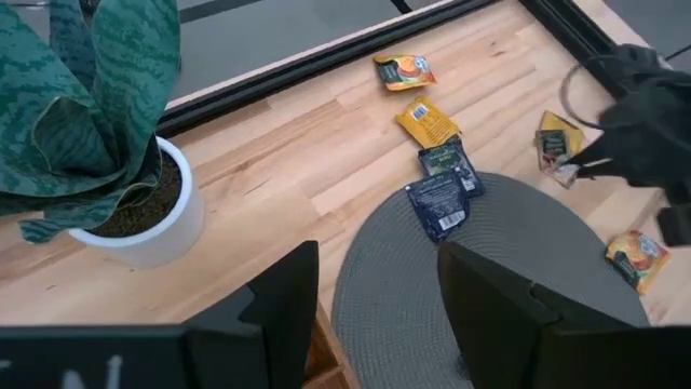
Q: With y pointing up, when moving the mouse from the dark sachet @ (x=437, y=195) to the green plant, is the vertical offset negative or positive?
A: Positive.
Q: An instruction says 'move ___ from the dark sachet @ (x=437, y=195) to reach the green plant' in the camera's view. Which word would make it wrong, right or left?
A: Right.
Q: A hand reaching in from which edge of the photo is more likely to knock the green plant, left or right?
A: Left.
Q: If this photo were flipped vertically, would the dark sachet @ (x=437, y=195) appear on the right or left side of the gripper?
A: Right.
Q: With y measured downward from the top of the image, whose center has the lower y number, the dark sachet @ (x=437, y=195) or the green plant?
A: The green plant.
